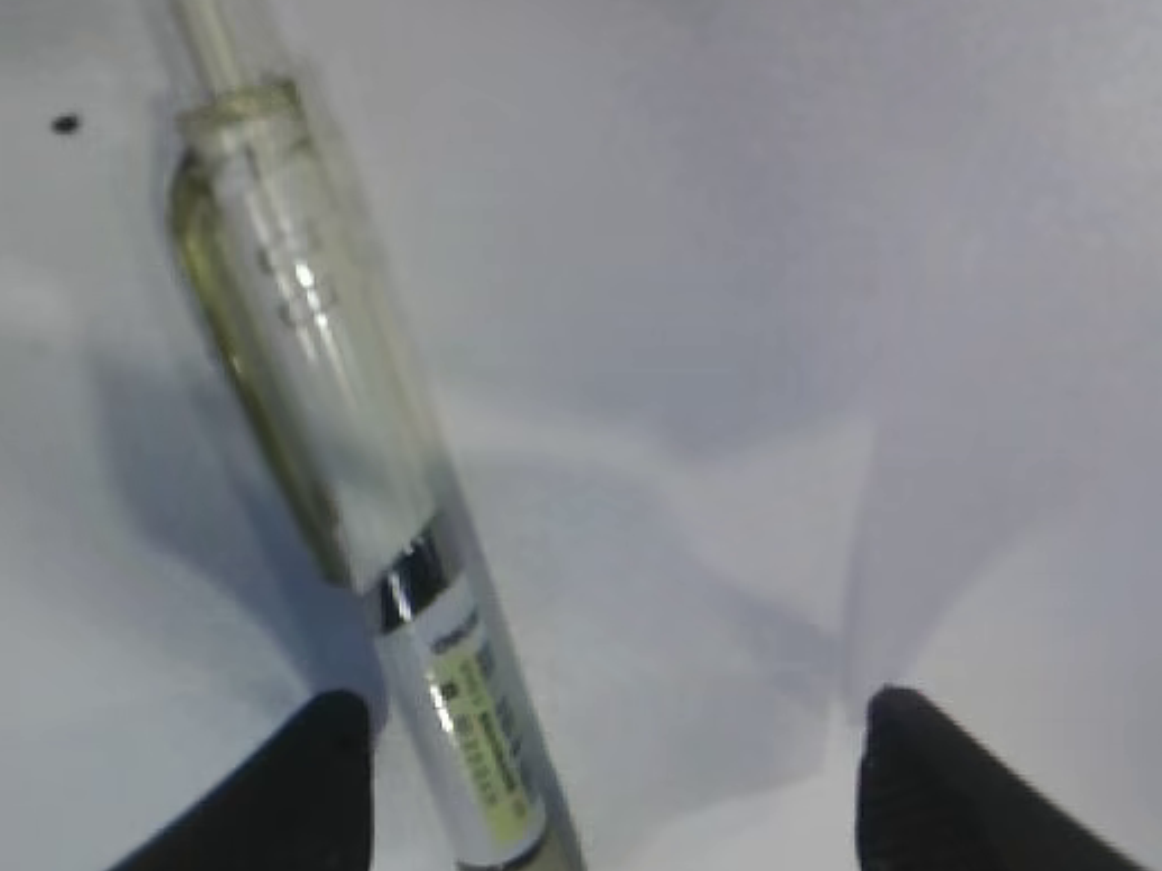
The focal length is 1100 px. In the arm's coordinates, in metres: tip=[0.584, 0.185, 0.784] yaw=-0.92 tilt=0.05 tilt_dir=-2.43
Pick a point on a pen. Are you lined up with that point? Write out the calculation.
Pen: pixel (277, 257)
Going straight down, the gripper lands at: (615, 726)
Offset right in the image ~ -0.030 m
Offset up in the image ~ 0.056 m
Image right, in the arm's axes = (cos(yaw), sin(yaw)) = (cos(-0.92), sin(-0.92)) = (0.606, -0.796)
Image up, in the arm's axes = (-sin(yaw), cos(yaw)) = (0.796, 0.606)
Move = offset right * image right + offset up * image up = -0.030 * (0.606, -0.796) + 0.056 * (0.796, 0.606) = (0.026, 0.058) m
Target = tip + move = (0.584, 0.185) + (0.026, 0.058) = (0.610, 0.243) m
Distance to move = sqrt(0.026**2 + 0.058**2) = 0.064 m
Lined up (within 0.02 m)? 0.064 >= 0.02, so no
